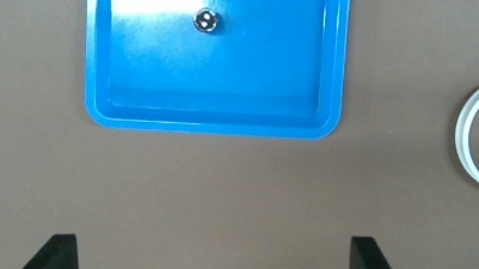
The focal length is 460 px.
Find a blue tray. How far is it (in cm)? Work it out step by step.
Position in the image: (219, 22)
Endpoints: (87, 22), (346, 36)
Span in pixels = √((346 - 87)² + (36 - 22)²) = 259 px
Actual span ≈ 33.4 cm
Depth = focal length · actual span / span in pixels = 460 · 33.4 / 259 = 59.3 cm
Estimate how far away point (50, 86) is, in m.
0.627
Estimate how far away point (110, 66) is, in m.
0.624
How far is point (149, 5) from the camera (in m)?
0.616
